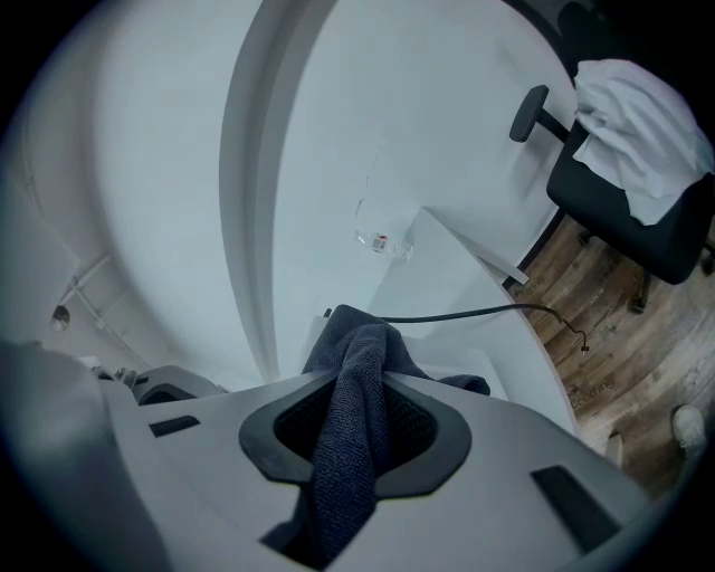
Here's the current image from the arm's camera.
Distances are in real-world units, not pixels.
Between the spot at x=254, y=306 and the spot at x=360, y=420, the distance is 48.6 inches.
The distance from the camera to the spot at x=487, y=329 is 8.9 inches.
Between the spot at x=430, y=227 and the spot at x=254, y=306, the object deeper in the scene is the spot at x=254, y=306.
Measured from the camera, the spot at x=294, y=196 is 23.8 inches away.
